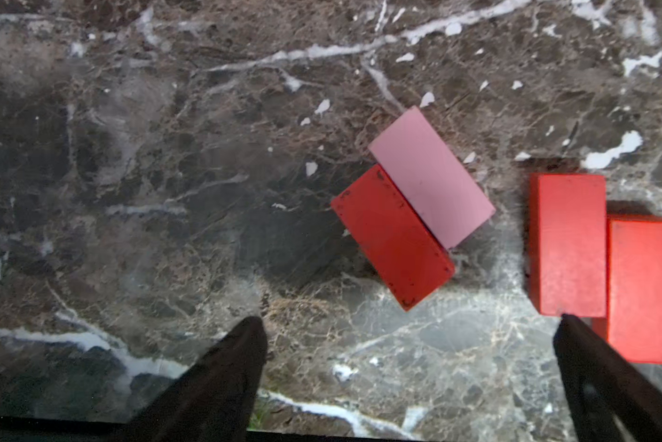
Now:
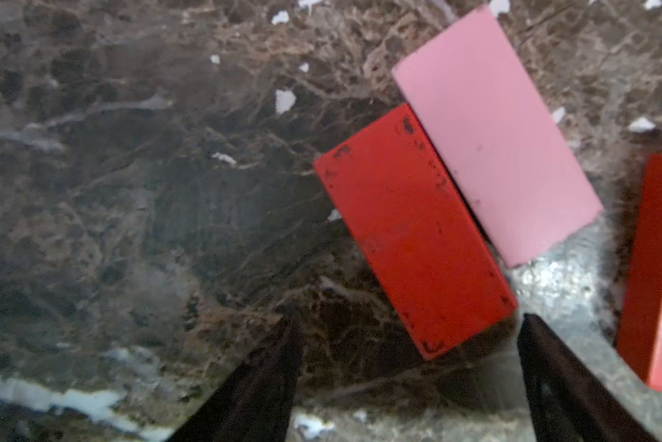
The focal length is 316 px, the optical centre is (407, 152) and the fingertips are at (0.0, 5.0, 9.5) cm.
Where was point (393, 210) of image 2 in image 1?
[377, 224]
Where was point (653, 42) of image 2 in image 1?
[521, 107]
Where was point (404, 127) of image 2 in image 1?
[377, 176]
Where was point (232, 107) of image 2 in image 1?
[281, 175]
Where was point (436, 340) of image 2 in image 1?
[410, 298]
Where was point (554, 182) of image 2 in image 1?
[464, 198]
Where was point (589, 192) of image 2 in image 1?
[487, 202]
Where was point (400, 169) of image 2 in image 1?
[378, 200]
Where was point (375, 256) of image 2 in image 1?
[370, 253]
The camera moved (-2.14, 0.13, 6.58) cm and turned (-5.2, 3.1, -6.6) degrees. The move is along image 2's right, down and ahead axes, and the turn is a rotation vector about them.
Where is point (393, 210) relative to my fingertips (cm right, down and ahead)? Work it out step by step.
Same point in image 1: (377, 224)
Lens distortion: small
With the camera's turn undone = (377, 224) rotated by (5.2, -3.1, 6.6) degrees = (354, 190)
Disparity in x = 354 - 393 = -39 px
Pixels from centre = 354 - 407 = -53 px
Depth = (focal length × move right - pixels from centre × move ahead) / disparity = (316 × (-2.14) - (-53) × 6.58) / (-39) = (-676.24 - (-348.74)) / (-39) = -327.5 / (-39) = 8.4 cm
Right of the camera = (x - centre x) × depth / focal length = (393 - 407) × 8.4 / 316 = -0.4 cm
Down from the camera = (y - centre y) × depth / focal length = (210 - 152) × 8.4 / 316 = 1.5 cm
From the fingertips = (right, down, depth) - fingertips = (-0.4, 1.5, 8.4) - (0.0, 5.0, 9.5) = (-0.4, -3.5, -1.1) cm
Would the fingertips close on that exact spot? no
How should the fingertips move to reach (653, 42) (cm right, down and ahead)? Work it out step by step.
Same point in image 1: (521, 107)
Lens distortion: small
With the camera's turn undone = (521, 107) rotated by (5.2, -3.1, 6.6) degrees = (510, 91)
Disparity in x = 510 - 653 = -143 px
Pixels from centre = 510 - 407 = 103 px
Depth = (focal length × move right - pixels from centre × move ahead) / disparity = (316 × (-2.14) - 103 × 6.58) / (-143) = (-676.24 - 677.74) / (-143) = -1353.98 / (-143) = 9.5 cm
Right of the camera ≈ 7.4 cm
Down from the camera ≈ -3.1 cm
From the fingertips = (right, down, depth) - fingertips = (7.4, -3.1, 9.5) - (0.0, 5.0, 9.5) = (7.4, -8.1, 0.0) cm
Would the fingertips close on that exact spot? no
